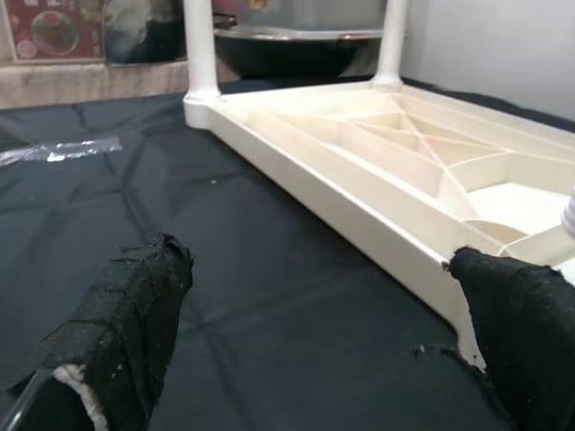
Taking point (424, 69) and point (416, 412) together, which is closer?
point (416, 412)

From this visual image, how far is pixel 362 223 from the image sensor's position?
33.1cm

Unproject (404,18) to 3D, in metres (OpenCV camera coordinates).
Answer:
(0.188, -0.317, 0.684)

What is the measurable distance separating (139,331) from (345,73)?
2.784 ft

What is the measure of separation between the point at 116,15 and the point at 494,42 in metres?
0.782

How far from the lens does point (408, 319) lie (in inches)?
10.67

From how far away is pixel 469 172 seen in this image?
16.45 inches

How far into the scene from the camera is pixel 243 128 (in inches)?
19.30

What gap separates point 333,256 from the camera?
13.00 inches

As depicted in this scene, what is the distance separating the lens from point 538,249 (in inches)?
9.58

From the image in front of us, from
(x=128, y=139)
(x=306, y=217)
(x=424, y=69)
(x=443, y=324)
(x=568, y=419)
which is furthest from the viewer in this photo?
(x=424, y=69)

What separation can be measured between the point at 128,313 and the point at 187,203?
334 mm

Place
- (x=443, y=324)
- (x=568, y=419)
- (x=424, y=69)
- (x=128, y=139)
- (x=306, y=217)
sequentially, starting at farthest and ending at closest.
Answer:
(x=424, y=69)
(x=128, y=139)
(x=306, y=217)
(x=443, y=324)
(x=568, y=419)

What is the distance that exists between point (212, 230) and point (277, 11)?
24.34 inches

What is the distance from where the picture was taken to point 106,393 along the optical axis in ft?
0.215

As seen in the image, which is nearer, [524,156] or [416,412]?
[416,412]

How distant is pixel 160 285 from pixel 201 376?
0.165 meters

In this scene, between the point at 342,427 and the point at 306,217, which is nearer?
the point at 342,427

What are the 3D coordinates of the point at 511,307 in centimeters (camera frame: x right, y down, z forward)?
(4.2, 1.7, 8.1)

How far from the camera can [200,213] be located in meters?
0.382

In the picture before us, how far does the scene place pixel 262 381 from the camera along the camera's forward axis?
0.748ft

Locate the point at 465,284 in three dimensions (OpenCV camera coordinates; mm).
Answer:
(41, 16, 100)
